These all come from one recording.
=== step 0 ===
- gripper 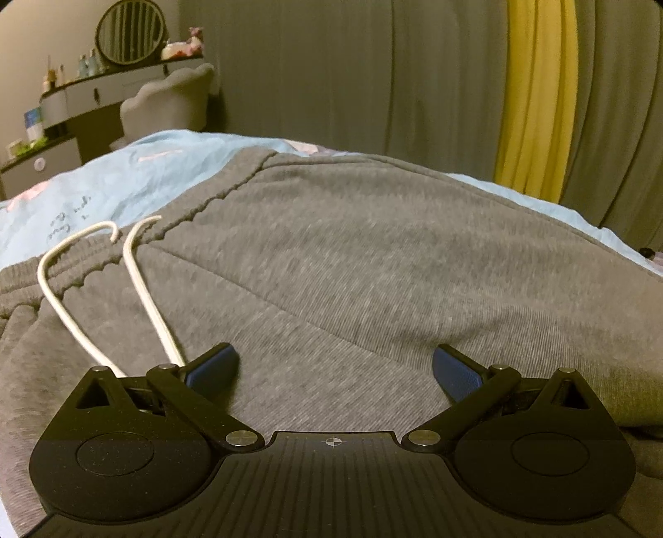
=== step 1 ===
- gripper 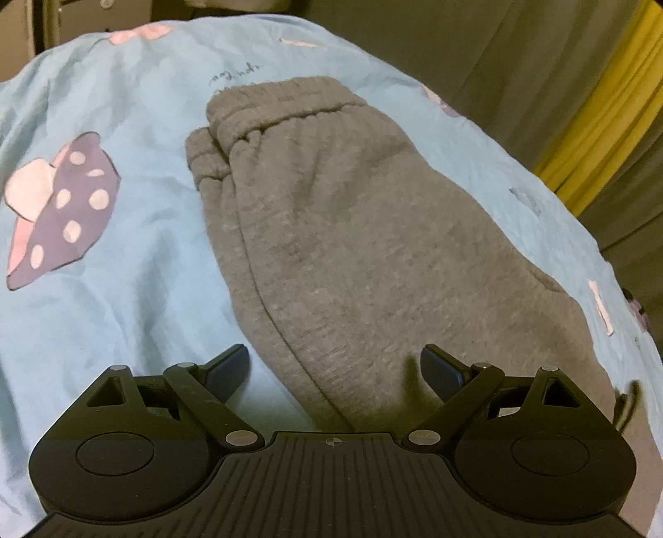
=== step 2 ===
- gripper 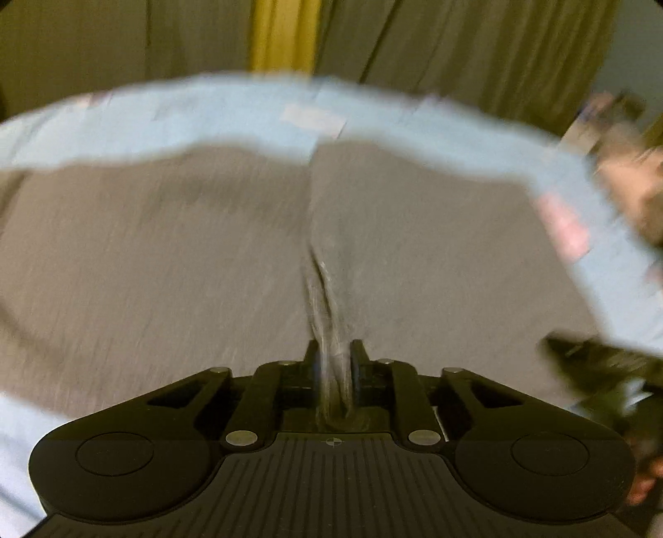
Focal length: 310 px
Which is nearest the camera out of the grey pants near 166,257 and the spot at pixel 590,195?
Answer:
grey pants near 166,257
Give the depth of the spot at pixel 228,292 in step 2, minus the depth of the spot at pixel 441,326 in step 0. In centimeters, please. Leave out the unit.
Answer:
3.2
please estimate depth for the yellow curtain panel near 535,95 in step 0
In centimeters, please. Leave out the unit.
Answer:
63.0
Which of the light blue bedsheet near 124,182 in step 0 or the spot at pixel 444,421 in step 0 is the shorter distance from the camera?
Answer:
spot at pixel 444,421 in step 0
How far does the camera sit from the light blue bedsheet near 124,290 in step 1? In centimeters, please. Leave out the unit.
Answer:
14.6
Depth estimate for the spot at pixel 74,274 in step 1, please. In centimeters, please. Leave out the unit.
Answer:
14.0
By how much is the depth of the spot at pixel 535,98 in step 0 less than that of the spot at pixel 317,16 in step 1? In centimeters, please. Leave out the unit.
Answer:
38.5
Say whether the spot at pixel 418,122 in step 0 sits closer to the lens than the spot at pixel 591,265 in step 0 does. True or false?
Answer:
False.
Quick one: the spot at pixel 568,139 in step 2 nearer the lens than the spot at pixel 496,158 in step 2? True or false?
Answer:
False.
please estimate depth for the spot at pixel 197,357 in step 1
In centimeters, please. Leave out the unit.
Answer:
14.8
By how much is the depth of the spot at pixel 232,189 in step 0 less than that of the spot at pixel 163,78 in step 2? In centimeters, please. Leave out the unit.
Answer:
53.5
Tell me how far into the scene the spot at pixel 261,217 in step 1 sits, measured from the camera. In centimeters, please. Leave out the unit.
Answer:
16.2
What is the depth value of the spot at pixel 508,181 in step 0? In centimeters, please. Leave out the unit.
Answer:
81.7
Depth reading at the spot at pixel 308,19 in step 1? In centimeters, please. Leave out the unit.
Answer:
104.3
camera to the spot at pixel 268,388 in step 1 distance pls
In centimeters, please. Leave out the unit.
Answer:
15.2
